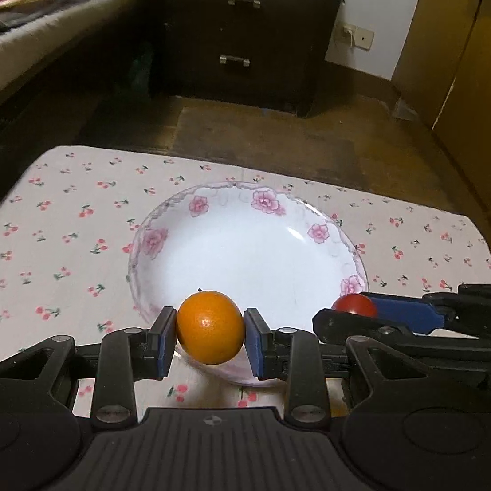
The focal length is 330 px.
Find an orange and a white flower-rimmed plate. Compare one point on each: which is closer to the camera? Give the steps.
Orange: pixel (209, 322), depth ≈ 13.8 cm
White flower-rimmed plate: pixel (253, 244), depth ≈ 29.2 cm
Compare the depths: 13.8 < 29.2
Closer to the camera: orange
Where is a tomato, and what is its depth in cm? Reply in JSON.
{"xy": [357, 304], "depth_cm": 15.9}
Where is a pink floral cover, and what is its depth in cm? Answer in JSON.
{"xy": [44, 270], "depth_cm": 25.2}
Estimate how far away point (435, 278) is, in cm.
29.5
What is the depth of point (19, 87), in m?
0.342
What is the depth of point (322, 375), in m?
0.075
